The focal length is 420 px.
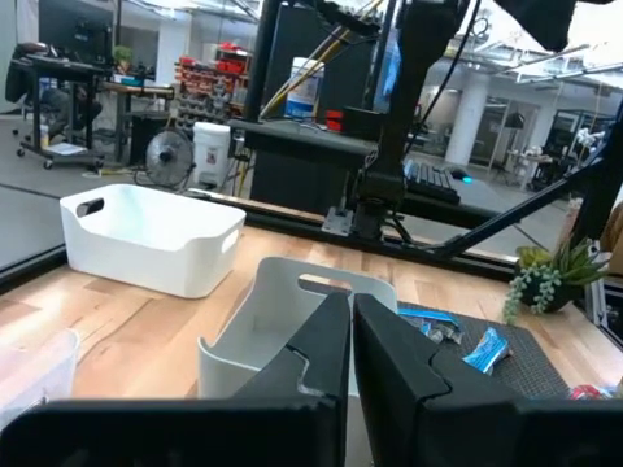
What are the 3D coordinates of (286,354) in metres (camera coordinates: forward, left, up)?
(0.071, 0.004, -0.021)

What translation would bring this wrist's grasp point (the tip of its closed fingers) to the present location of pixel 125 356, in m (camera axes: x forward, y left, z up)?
(0.345, 0.213, -0.113)

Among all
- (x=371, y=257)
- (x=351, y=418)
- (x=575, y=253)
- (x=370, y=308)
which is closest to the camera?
(x=370, y=308)

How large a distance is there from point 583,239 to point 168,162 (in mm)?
3357

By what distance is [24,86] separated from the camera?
4.042 meters

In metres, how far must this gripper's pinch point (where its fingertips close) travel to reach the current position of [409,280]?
0.733

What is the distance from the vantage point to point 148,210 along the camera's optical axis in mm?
774

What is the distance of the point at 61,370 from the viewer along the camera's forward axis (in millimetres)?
281

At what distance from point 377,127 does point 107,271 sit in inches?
28.41

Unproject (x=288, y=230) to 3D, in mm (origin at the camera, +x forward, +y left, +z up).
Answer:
(961, 52, 7)

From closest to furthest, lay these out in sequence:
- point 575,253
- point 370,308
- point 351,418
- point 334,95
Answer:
point 370,308 → point 351,418 → point 575,253 → point 334,95

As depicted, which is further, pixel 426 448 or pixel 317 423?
pixel 426 448

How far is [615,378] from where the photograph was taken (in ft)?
1.961

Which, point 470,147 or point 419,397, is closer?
point 419,397

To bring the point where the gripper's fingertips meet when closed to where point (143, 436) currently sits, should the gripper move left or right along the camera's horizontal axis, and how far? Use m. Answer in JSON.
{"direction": "left", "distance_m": 0.025}

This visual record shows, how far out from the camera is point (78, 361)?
1.411 feet

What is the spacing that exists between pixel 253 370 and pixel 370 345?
0.245 m

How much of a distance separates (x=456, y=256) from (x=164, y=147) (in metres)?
3.192

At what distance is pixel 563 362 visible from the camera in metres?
0.611

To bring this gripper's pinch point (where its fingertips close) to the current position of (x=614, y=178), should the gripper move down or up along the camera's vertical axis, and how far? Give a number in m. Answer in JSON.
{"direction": "up", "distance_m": 0.133}

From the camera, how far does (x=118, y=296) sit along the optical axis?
0.568 m

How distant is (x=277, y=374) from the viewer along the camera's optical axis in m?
0.064

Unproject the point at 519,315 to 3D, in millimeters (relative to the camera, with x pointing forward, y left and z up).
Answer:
(740, -370, -147)

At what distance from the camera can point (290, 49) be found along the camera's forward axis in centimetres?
190.3

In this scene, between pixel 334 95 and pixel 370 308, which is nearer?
pixel 370 308

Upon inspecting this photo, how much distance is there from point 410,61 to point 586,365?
51.8 cm

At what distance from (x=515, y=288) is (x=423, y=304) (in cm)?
19.7
